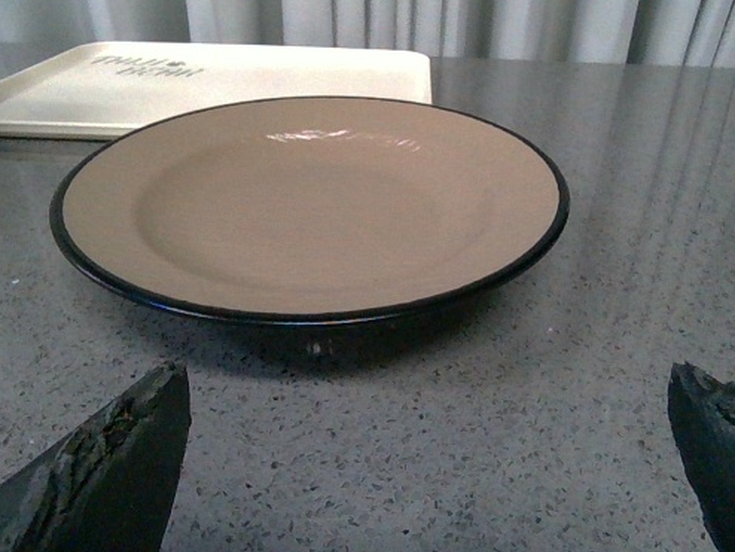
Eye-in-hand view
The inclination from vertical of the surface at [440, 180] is 56°.
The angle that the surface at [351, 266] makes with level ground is 3°.
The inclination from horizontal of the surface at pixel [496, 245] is 24°.
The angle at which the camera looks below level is 34°.
